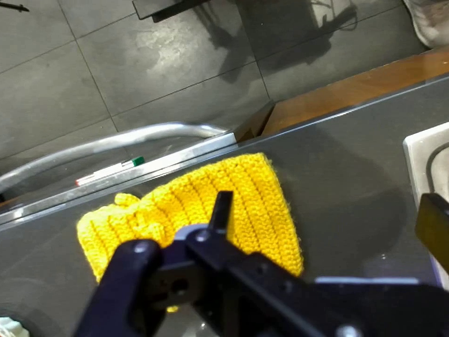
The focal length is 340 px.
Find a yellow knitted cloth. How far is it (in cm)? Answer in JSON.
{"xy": [176, 206], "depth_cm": 42.1}
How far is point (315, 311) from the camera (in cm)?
7.4
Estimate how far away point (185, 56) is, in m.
1.237
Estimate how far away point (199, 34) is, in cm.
121.3
